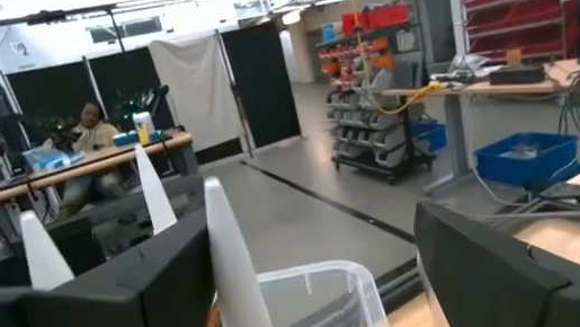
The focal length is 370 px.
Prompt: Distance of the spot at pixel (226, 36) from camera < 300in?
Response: yep

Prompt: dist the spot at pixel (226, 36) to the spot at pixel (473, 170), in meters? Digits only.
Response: 3.543

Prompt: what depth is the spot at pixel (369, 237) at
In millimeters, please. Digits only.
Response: 2314

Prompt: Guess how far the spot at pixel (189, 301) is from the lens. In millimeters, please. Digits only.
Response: 79

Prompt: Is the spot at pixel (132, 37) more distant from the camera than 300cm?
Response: yep

